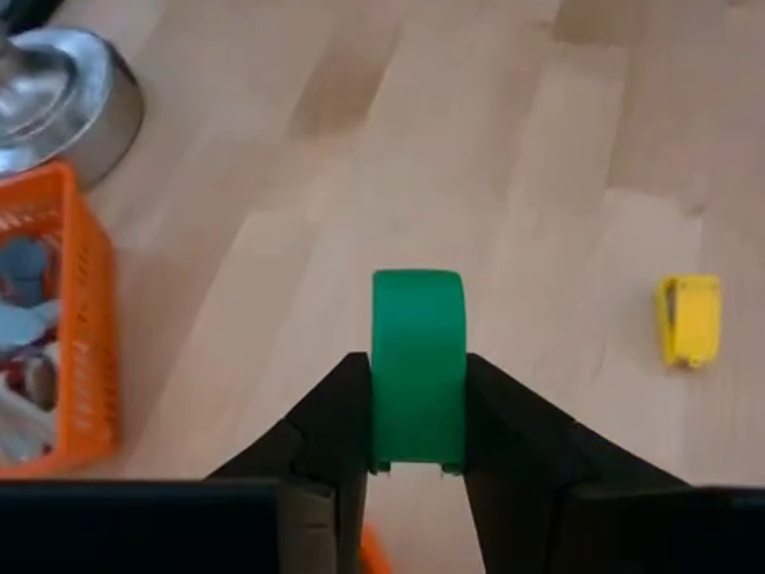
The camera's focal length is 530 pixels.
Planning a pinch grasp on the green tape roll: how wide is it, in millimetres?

17 mm

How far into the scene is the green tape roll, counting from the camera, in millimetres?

96 mm

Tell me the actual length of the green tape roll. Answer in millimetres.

35 mm

